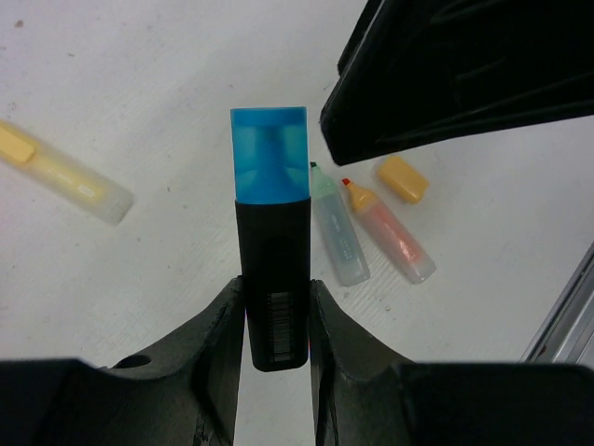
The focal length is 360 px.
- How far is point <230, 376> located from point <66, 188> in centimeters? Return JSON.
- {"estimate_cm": 23.3}
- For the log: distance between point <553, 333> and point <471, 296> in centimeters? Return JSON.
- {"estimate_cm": 8.1}
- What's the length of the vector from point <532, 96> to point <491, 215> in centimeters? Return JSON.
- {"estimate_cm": 27.3}
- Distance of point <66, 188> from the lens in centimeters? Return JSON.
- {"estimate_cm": 26.5}
